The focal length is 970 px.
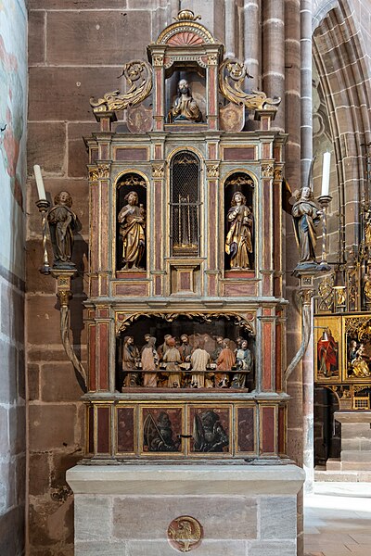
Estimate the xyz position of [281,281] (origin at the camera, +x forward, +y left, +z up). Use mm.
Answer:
(7156, -711, -24)

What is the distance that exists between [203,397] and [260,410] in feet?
1.37

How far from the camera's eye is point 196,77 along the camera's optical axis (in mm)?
7602

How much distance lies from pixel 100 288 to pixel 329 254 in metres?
10.9

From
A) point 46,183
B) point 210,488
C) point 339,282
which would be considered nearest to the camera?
point 210,488

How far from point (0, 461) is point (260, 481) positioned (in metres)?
1.77

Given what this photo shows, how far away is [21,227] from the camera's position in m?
7.46

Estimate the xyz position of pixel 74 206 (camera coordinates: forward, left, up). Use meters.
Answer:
(7.72, 0.89, 0.57)

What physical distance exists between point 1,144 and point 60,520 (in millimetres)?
2925

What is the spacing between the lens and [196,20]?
7543 mm

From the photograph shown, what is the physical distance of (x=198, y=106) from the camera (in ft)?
24.8

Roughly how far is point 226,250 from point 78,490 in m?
2.02

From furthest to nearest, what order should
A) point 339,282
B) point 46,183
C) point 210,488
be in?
1. point 339,282
2. point 46,183
3. point 210,488

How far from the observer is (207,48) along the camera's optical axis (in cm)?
715

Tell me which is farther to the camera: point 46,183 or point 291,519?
point 46,183

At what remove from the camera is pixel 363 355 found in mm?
15438

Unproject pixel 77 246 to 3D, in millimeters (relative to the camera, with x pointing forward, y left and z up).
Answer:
(7660, 856, 254)

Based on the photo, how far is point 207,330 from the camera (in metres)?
7.39

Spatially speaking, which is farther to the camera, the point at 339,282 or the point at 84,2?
the point at 339,282

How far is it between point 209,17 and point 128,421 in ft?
10.8

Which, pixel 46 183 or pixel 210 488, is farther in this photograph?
pixel 46 183

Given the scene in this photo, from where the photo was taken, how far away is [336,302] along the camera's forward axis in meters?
15.9

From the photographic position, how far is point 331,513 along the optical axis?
410 inches
